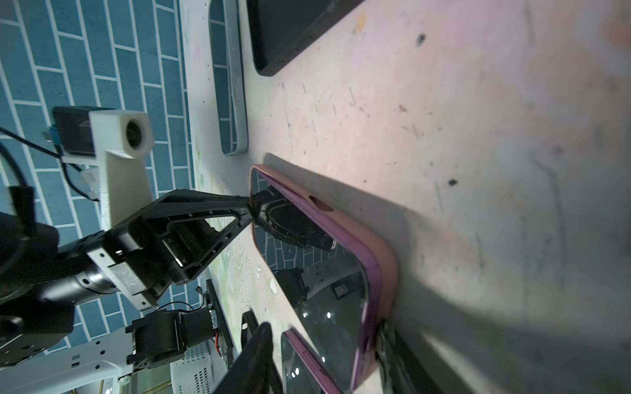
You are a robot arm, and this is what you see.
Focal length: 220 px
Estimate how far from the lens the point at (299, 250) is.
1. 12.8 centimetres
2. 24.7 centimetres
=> 1
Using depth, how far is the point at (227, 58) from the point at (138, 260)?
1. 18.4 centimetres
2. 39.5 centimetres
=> 1
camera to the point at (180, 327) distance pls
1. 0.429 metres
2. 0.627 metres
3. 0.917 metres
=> 1
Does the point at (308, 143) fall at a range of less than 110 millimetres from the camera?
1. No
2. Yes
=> 1
